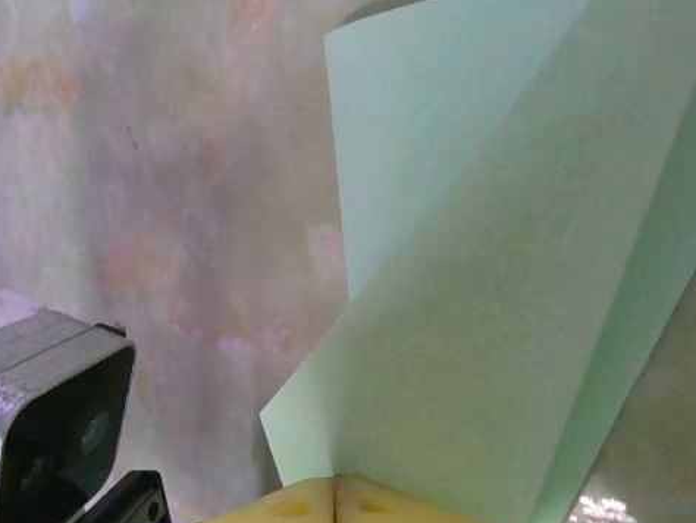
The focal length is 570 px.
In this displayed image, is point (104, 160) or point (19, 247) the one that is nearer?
point (104, 160)

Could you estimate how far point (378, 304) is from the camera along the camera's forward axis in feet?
0.363

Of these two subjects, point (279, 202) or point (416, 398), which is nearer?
point (416, 398)

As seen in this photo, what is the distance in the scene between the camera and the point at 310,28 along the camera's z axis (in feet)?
0.407

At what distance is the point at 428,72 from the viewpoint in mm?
102

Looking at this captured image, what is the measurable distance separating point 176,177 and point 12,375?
9.3 centimetres

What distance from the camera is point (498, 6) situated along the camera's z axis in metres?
0.091

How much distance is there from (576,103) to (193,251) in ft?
0.424

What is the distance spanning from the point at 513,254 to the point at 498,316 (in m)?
0.011

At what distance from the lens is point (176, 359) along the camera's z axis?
0.670 ft

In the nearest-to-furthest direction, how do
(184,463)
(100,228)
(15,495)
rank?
1. (15,495)
2. (184,463)
3. (100,228)

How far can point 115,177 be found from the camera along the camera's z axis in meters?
0.218

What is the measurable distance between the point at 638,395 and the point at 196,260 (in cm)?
13.3

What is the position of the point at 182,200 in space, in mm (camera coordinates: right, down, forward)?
(-52, -19, 180)

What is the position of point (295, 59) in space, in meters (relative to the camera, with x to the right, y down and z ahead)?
(-0.012, -0.045, 0.129)

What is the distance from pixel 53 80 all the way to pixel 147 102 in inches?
3.91

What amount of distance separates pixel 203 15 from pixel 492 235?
0.351 ft

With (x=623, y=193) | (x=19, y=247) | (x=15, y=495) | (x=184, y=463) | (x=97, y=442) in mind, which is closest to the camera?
(x=623, y=193)

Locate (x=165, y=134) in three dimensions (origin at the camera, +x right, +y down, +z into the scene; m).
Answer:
(-0.059, -0.041, 0.182)

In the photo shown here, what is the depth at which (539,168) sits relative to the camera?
0.285 feet

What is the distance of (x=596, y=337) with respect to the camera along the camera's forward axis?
0.279 ft

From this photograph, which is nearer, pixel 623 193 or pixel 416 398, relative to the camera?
pixel 623 193

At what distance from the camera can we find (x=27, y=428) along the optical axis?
0.323 ft
